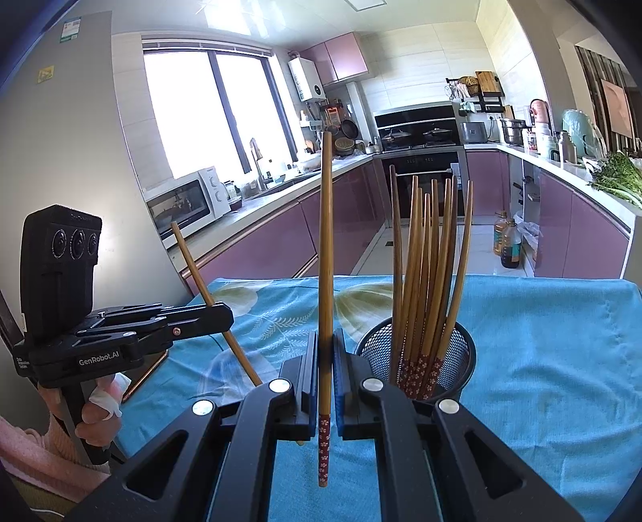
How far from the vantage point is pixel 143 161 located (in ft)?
2.97

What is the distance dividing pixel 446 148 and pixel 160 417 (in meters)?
2.46

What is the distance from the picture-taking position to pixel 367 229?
210.2 cm

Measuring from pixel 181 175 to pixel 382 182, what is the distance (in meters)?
1.80

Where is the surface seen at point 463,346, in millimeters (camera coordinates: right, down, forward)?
(102, 49, 153)

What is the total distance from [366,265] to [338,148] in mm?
1465

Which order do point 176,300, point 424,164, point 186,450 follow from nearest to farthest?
point 186,450 < point 176,300 < point 424,164

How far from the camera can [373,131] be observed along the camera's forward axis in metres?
2.44

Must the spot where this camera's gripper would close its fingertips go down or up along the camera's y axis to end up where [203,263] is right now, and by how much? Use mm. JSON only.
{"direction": "up", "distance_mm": 87}

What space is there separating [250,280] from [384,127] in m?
2.52

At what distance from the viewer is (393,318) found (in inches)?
7.25

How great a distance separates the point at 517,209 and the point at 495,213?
0.54 metres

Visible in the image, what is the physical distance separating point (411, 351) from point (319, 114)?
279.1 centimetres

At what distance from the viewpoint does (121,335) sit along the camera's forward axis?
0.10 meters

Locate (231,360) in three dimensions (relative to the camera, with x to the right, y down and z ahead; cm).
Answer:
(-13.7, 12.4, 34.2)

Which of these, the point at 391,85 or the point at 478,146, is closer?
the point at 478,146

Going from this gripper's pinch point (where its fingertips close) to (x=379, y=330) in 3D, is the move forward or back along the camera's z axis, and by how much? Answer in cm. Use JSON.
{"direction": "forward", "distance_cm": 6.3}

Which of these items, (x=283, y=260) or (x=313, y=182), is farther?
(x=313, y=182)

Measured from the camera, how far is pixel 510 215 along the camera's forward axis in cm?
157.3

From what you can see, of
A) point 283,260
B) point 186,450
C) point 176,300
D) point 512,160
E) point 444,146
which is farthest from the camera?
point 444,146

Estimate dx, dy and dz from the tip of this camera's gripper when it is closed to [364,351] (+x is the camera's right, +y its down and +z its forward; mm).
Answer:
(31, 20, 53)

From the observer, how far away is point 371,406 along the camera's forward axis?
0.236 feet

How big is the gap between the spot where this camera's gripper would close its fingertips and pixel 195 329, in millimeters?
81

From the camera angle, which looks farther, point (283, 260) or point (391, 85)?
point (391, 85)

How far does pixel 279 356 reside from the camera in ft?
1.08

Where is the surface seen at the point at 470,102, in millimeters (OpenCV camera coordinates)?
(1545, -1834, 1720)

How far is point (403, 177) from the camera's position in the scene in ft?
7.02
